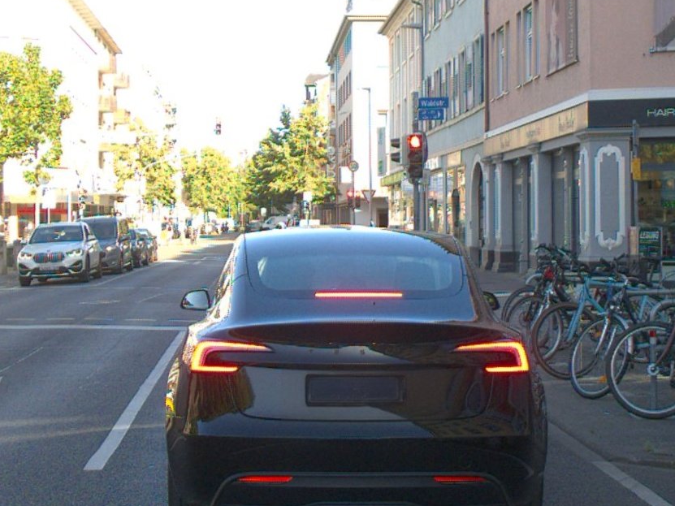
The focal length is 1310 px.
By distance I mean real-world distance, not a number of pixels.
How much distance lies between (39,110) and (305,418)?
47.5 m

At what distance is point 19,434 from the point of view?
9.38 metres

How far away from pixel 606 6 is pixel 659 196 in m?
7.08

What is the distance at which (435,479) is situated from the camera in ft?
18.5

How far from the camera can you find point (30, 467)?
8235 millimetres

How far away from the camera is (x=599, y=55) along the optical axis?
89.9 ft

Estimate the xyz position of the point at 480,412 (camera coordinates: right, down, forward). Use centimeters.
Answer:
(62, 66, 572)

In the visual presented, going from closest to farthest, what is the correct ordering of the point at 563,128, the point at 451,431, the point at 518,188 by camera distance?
the point at 451,431 < the point at 563,128 < the point at 518,188

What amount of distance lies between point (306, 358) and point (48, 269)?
2920 cm

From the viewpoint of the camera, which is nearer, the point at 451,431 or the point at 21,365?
the point at 451,431

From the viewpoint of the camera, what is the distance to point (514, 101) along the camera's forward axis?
35896 mm

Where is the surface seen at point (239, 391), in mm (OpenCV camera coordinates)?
(-431, 580, 5753)

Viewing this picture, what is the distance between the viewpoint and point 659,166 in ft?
89.8

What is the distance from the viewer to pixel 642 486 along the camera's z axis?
7625mm

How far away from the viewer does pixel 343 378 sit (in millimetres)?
5767

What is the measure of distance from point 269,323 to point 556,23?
25.9 metres

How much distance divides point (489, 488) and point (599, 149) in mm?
22364

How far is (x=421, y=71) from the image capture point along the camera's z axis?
185 feet

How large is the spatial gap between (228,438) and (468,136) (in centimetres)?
3833

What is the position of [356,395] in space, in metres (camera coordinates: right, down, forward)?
(0.08, 0.59, 5.70)

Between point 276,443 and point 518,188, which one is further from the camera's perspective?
point 518,188

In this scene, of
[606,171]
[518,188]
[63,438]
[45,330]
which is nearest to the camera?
[63,438]
